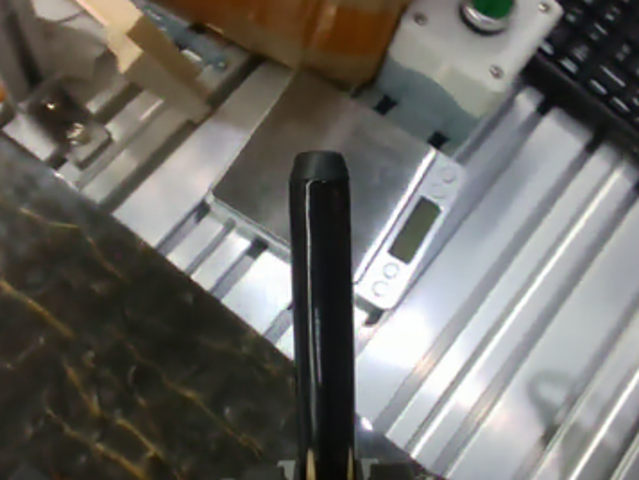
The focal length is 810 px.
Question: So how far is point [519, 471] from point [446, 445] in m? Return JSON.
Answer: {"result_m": 0.044}

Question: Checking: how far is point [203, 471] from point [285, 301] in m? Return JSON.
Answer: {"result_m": 0.102}

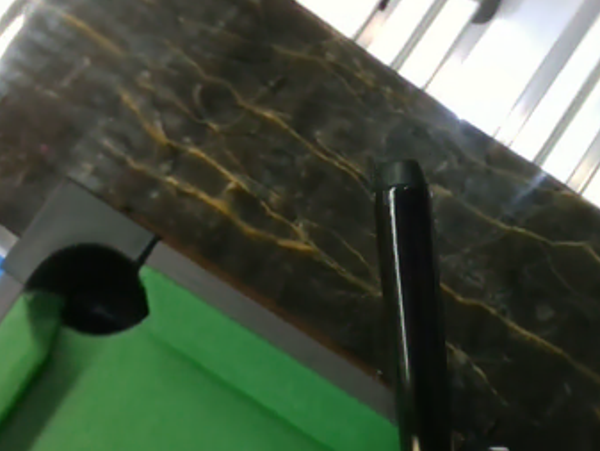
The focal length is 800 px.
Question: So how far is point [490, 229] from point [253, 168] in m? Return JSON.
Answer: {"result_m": 0.109}

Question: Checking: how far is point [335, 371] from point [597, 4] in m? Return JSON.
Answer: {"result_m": 0.215}

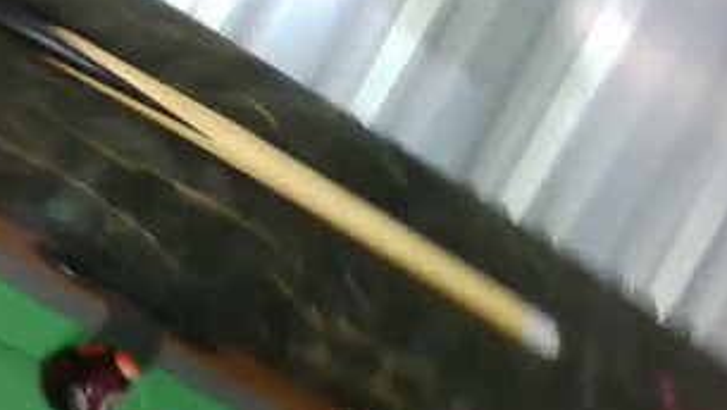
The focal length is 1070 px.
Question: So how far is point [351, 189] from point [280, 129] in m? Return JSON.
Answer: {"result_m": 0.041}

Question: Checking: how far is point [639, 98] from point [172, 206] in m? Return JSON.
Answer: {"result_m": 0.216}

